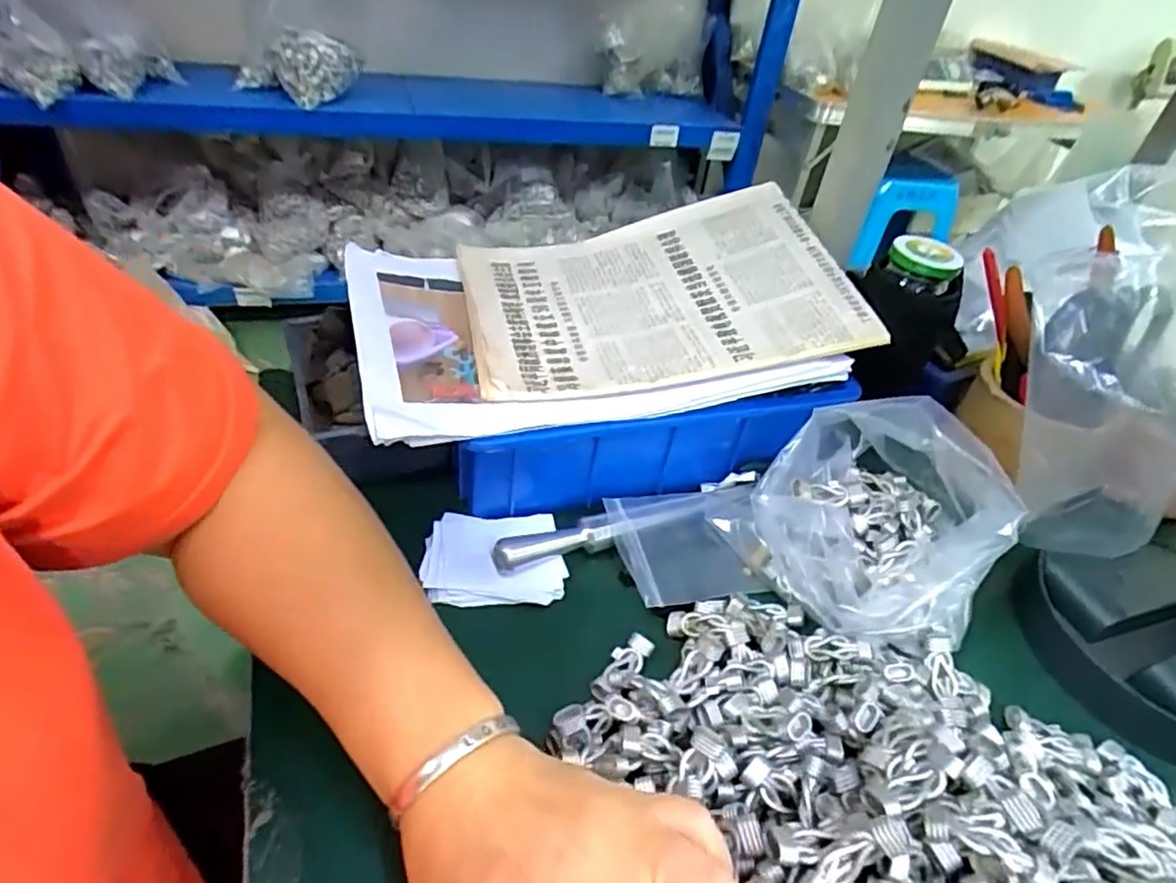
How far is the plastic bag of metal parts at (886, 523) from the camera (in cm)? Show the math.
Edge pixels: (780, 452), (967, 631)
True size ≈ 15.9 cm
Size in the image = √((967 − 780)² + (631 − 452)²) = 259 px
Focal length ≈ 670 px
Distance = focal length × true size / size in the image = 670 × 15.9 / 259 = 41.1 cm
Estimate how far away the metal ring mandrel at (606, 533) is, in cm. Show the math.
Edge pixels: (492, 558), (704, 501)
True size ≈ 14.4 cm
Size in the image = √((704 − 492)² + (558 − 501)²) = 220 px
Distance = focal length × true size / size in the image = 670 × 14.4 / 220 = 43.9 cm
